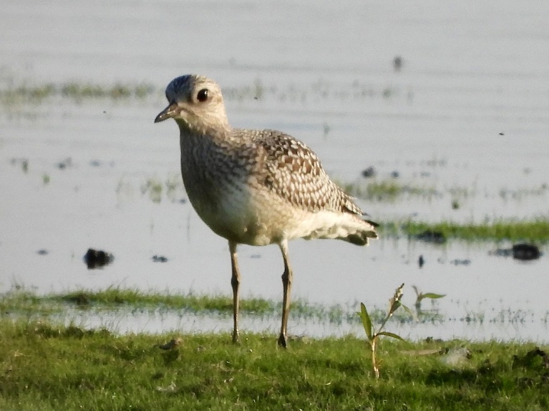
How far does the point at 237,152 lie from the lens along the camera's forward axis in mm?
12196

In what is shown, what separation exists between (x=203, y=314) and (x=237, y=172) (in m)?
2.40

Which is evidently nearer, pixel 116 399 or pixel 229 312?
pixel 116 399

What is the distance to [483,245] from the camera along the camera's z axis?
1784cm

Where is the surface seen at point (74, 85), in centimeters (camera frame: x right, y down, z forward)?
(-339, -205, 2820)

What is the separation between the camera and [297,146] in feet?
42.5

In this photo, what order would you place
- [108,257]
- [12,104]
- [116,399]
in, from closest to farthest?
1. [116,399]
2. [108,257]
3. [12,104]

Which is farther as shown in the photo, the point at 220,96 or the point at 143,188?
the point at 143,188

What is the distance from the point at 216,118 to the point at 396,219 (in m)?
6.69

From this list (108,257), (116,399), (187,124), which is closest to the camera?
(116,399)

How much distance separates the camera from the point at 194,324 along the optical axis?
13.6 metres

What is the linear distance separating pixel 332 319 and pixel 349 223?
0.94 m

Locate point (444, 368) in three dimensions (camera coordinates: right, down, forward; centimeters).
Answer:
(115, 110, 1119)

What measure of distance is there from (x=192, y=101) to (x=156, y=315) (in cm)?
251

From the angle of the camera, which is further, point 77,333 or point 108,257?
point 108,257

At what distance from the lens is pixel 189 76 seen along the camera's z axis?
12.4 m

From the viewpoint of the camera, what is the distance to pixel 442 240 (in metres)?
17.9

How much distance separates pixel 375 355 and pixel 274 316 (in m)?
2.97

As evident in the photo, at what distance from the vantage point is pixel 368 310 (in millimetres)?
14361

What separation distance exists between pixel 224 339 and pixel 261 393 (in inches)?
61.8

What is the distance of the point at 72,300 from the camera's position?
14394 mm

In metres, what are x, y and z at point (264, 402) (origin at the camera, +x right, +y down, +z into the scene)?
(-0.06, 1.24, 10.42)

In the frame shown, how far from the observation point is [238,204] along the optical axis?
12.1 metres
